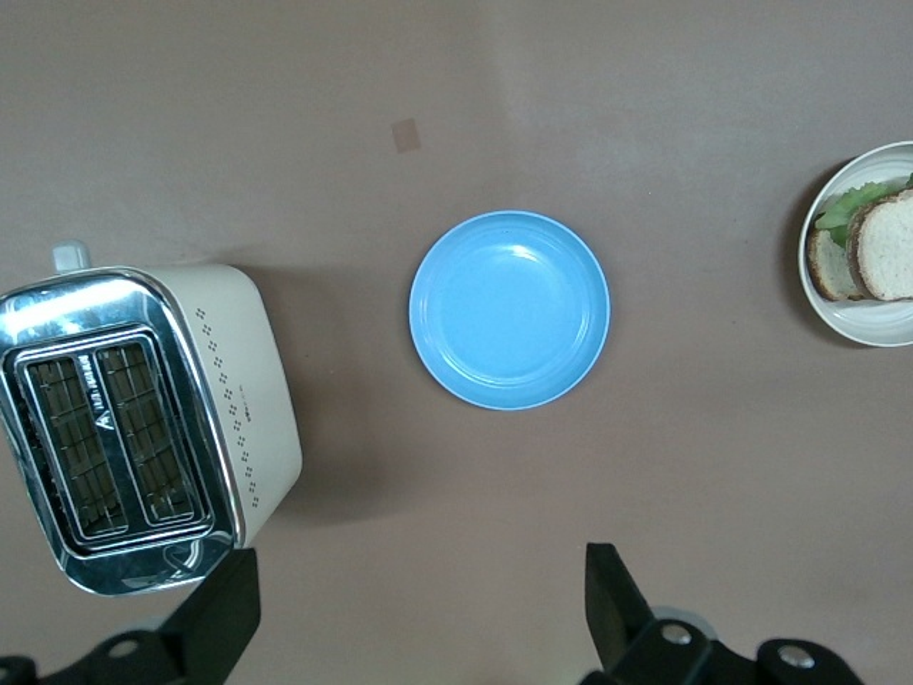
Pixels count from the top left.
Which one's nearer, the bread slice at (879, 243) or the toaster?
The toaster.

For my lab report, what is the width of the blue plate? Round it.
20 cm.

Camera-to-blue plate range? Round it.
56 cm.

